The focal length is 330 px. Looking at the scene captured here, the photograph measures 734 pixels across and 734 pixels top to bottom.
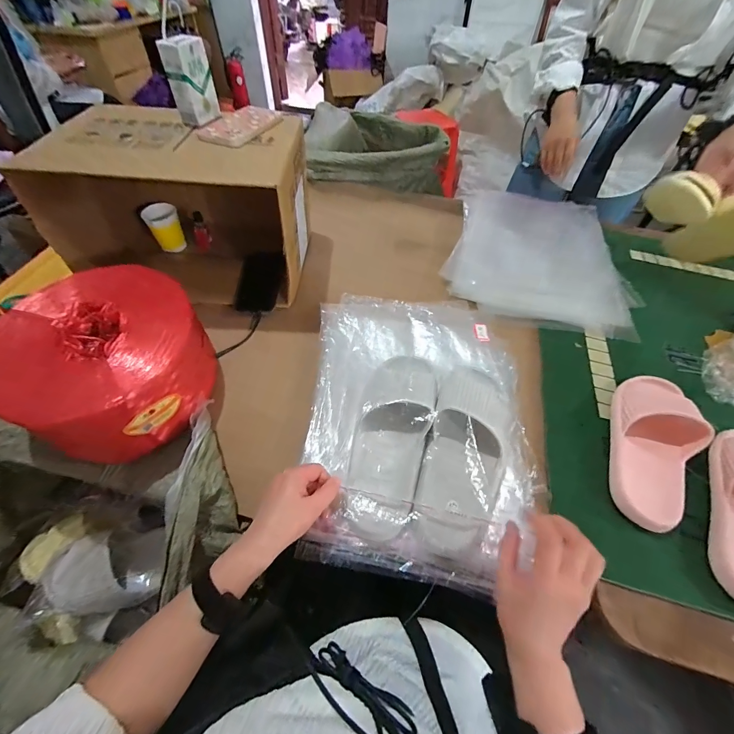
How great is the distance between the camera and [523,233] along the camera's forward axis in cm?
82.6

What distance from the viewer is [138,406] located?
428 millimetres

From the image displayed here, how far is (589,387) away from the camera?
1.915 ft

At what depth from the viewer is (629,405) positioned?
20.51 inches

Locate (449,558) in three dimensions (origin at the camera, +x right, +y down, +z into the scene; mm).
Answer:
(103, 240, 419)

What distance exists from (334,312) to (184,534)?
0.420 meters

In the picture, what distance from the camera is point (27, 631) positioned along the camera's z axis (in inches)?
19.72

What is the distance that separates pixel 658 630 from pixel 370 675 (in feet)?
1.100

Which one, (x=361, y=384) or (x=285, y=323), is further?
(x=285, y=323)

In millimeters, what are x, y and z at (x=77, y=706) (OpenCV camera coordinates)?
(-245, 287, 283)

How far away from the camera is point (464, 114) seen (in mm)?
2133

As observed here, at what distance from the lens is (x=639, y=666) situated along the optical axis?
2.927 ft

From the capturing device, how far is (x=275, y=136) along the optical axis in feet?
1.988

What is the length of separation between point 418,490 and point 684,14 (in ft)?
3.670

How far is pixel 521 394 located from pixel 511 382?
0.028m

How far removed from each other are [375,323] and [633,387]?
1.463 feet

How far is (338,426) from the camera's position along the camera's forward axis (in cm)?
50.3

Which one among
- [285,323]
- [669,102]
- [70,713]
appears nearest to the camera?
[70,713]

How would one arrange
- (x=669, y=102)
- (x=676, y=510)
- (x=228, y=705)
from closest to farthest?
(x=228, y=705)
(x=676, y=510)
(x=669, y=102)

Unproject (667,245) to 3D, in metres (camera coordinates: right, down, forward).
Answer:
(0.723, -0.293, 0.805)

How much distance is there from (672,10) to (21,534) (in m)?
1.669

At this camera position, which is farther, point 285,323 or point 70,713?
point 285,323
